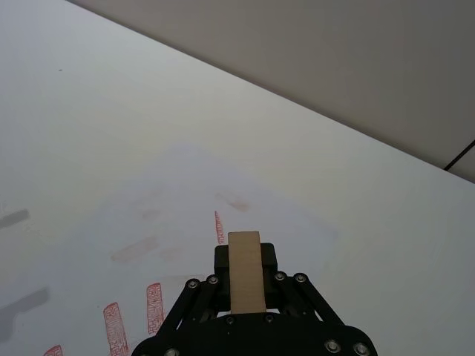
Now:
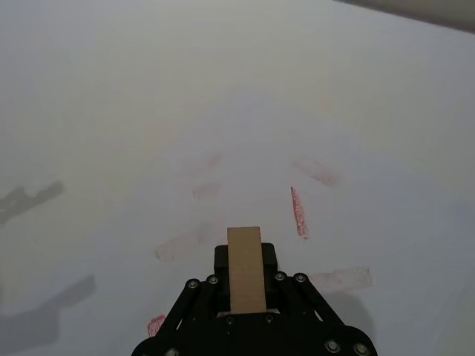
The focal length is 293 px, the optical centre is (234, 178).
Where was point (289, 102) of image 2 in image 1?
[220, 148]
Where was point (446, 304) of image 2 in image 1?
hidden
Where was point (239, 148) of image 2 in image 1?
[180, 180]
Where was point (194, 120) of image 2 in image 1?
[147, 155]
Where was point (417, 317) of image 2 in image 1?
hidden
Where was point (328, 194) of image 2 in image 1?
[241, 217]
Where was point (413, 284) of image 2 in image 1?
hidden
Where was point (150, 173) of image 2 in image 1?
[108, 194]
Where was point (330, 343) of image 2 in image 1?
on the gripper
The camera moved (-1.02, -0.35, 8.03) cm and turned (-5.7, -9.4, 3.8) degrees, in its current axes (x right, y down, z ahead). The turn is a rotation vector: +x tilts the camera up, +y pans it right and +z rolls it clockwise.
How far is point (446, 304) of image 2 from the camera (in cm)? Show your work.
Match in image 1: hidden, so can't triangulate
Depth by eye ≈ 16.6 cm
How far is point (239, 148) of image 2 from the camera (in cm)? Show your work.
Match in image 1: (180, 180)
Lens distortion: small
Corrected for the turn = (180, 180) rotated by (5.7, 9.4, -3.8) degrees = (228, 153)
Parallax in x = 228 − 239 = -11 px
Pixels from centre = 228 − 234 = -6 px
Depth = (focal length × move right − pixels from centre × move ahead) ÷ parallax = (293 × (-1.02) − (-6) × 8.03) ÷ (-11) = (-298.86 − (-48.18)) ÷ (-11) = -250.68 ÷ (-11) = 22.8 cm
